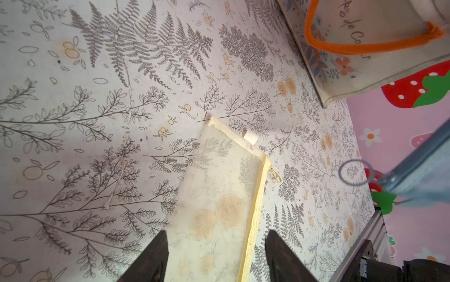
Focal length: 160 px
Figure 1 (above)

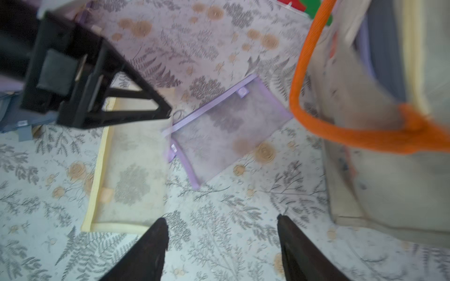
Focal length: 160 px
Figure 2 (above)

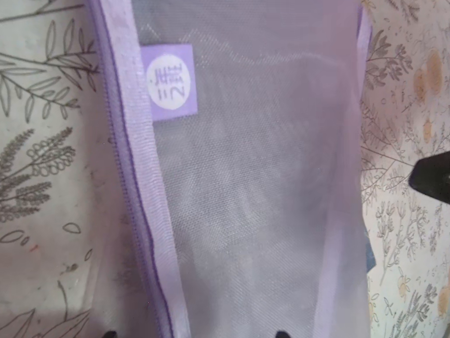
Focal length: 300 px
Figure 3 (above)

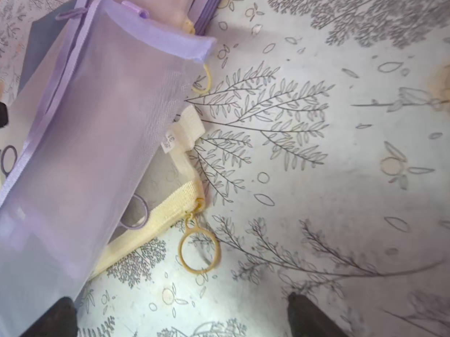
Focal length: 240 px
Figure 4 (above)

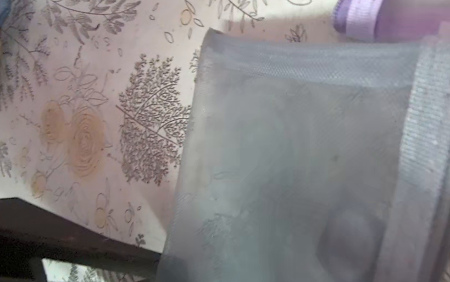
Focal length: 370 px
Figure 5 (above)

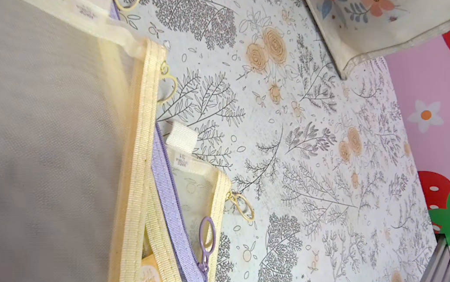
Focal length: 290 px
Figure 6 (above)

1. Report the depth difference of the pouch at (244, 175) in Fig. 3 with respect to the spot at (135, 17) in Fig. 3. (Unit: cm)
Around 2.5 cm, I think.
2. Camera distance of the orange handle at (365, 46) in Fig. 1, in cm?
Close to 26.2 cm.
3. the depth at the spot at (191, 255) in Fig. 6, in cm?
Somewhere near 18.1 cm.
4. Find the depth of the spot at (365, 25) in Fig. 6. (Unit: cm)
I'd say 36.2 cm.
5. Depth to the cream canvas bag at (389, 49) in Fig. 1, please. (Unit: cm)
It's about 24.0 cm away.
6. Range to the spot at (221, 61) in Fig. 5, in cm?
Close to 16.3 cm.
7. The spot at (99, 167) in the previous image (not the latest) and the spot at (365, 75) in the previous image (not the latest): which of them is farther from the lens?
The spot at (99, 167) in the previous image (not the latest), by depth.
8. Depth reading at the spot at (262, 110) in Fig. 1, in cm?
26.3 cm from the camera.
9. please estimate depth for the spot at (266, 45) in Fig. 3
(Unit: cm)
Maybe 12.4 cm.
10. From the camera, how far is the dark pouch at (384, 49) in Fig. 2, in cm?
It's about 17.2 cm away.
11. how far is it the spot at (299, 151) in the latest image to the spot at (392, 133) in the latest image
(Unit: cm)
Somewhere around 28.4 cm.
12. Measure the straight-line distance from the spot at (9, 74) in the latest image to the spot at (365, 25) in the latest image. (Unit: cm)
Straight line: 36.4 cm.
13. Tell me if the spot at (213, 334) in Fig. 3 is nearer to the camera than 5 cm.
No
